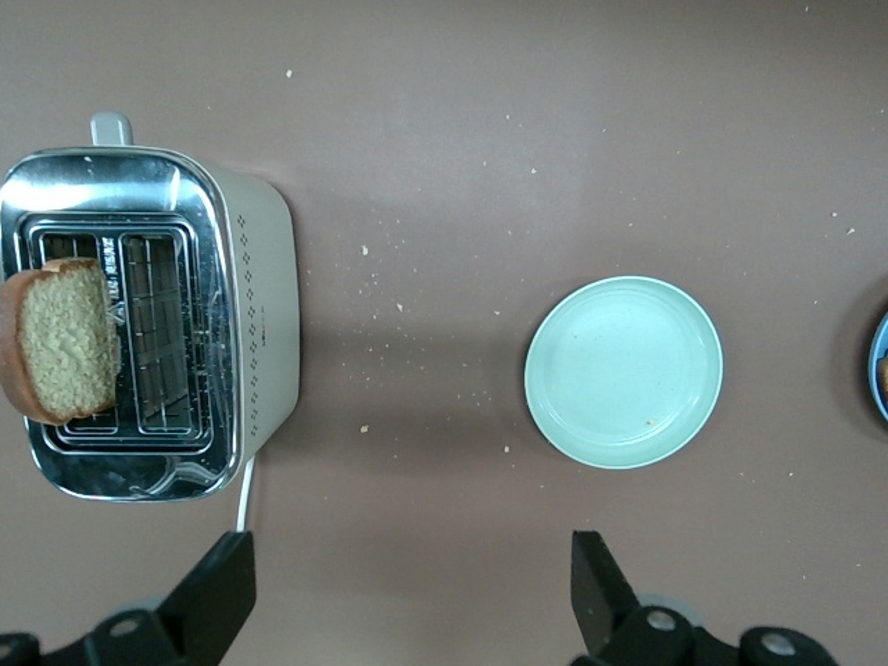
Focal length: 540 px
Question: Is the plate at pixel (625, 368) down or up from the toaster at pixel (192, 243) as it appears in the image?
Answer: down

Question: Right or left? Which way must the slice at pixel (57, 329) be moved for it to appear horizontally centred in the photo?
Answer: right

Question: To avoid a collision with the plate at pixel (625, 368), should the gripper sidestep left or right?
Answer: left

